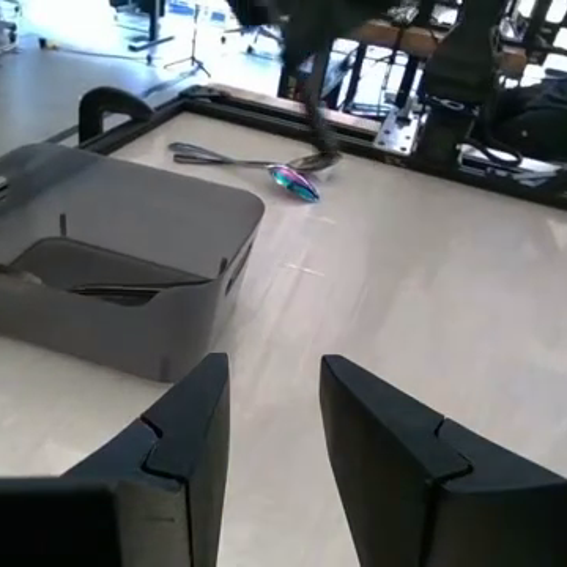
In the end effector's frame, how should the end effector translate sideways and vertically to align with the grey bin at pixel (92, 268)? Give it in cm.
12.1 centimeters to the left; 6.9 centimeters down
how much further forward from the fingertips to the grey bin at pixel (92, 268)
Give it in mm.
Around 294 millimeters
